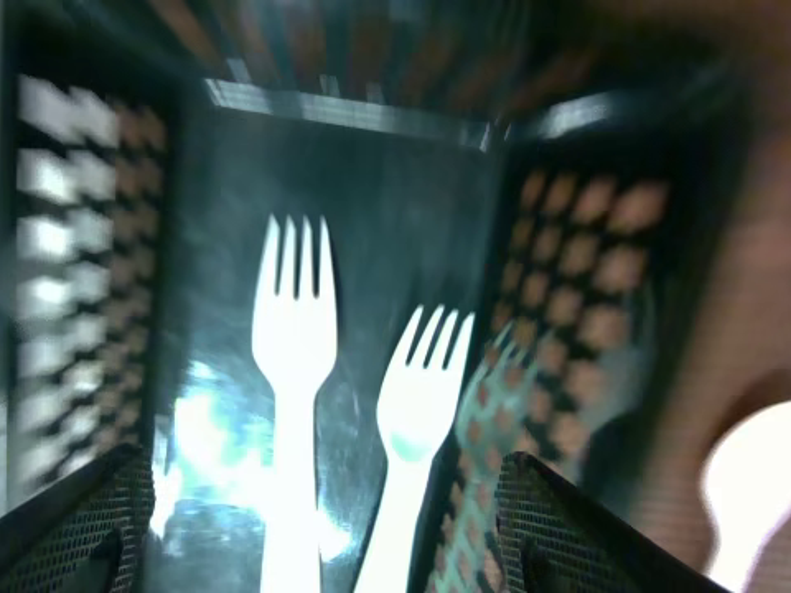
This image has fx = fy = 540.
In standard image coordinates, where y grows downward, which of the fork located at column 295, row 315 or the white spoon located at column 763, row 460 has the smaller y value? The fork
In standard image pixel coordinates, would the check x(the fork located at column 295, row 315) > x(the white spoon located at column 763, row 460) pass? No
